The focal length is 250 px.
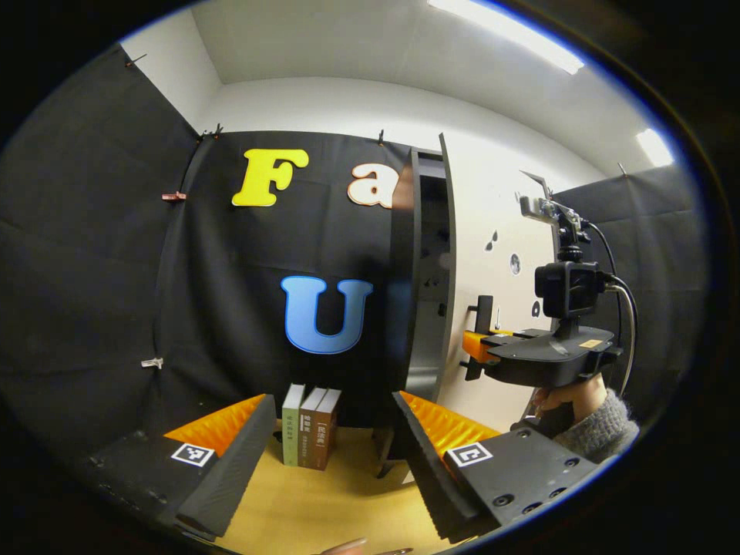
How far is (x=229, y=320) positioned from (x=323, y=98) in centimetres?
132.3

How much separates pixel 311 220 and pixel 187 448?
0.881 meters

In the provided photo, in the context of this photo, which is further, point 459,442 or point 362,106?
point 362,106

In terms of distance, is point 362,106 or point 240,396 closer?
point 240,396

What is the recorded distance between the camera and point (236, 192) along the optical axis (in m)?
0.790

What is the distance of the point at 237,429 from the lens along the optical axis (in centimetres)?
8.5

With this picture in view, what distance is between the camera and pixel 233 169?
2.597ft

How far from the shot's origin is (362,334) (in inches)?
34.15

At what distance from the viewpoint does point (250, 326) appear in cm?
74.6

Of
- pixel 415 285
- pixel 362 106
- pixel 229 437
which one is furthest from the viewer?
pixel 362 106

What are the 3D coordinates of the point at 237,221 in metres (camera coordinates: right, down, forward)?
(-0.472, -0.236, 0.781)

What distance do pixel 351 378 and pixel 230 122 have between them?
4.595 feet

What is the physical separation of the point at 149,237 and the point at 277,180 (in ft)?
1.762

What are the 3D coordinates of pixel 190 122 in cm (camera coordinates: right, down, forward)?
(-79.4, -84.8, 69.7)

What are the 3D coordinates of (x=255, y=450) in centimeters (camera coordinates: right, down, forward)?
(-5.3, 10.0, 8.5)

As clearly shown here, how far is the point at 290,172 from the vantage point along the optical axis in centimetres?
86.1

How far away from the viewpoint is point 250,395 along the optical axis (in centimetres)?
71.7

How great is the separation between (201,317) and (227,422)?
0.804 m

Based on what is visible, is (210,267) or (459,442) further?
(210,267)

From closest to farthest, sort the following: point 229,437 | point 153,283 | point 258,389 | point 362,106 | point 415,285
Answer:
point 229,437 → point 415,285 → point 153,283 → point 258,389 → point 362,106

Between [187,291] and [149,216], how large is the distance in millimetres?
339

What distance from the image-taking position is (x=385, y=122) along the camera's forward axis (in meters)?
1.042

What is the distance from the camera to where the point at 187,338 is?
0.664 m
